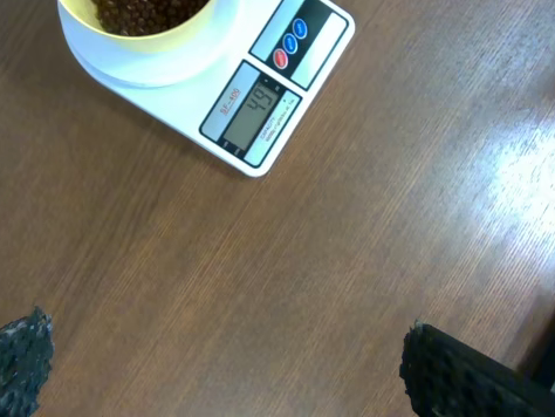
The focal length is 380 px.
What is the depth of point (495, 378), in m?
0.068
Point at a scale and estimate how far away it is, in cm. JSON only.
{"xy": [228, 88], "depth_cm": 29.4}
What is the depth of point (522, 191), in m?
0.302
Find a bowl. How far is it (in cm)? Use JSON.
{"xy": [158, 42], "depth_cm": 24.8}
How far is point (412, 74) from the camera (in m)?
0.312
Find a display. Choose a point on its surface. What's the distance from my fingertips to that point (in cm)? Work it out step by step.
Where the fingertips would meet: at (229, 341), depth: about 9.5 cm
Display: at (262, 98), depth: about 29.6 cm
Forward = object depth - fingertip depth = 29.6 - 9.5 = 20.1 cm
Right of the fingertips: about 2.4 cm
Down from the fingertips: about -11.8 cm
Distance = sqrt(forward^2 + right^2 + down^2) = sqrt(20.1^2 + 2.4^2 + (-11.8)^2) = 23.4 cm
